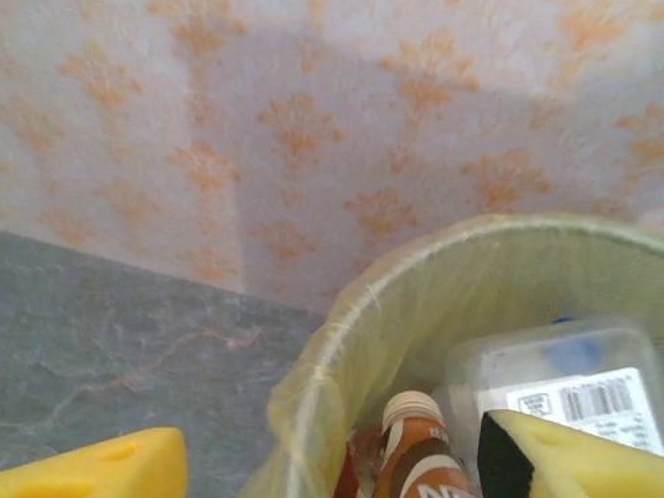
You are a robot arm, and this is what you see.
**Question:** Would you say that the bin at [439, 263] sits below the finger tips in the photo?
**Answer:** No.

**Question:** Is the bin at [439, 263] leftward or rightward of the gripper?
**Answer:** Compared with the jaws, the bin at [439, 263] is off to the right.

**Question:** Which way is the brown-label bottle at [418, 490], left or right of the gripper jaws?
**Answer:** To reach the brown-label bottle at [418, 490], the hand has to go right.

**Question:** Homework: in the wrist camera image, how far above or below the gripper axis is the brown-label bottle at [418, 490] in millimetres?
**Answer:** In the wrist view, the vertical jog that puts the tool tip in line with the brown-label bottle at [418, 490] is 105 mm down.

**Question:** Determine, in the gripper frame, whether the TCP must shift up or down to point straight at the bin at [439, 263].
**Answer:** For pointing at the bin at [439, 263], the required vertical shift in the end effector's frame is down.

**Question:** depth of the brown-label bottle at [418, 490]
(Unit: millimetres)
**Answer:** The camera's distance to the brown-label bottle at [418, 490] comes out to 207 mm.

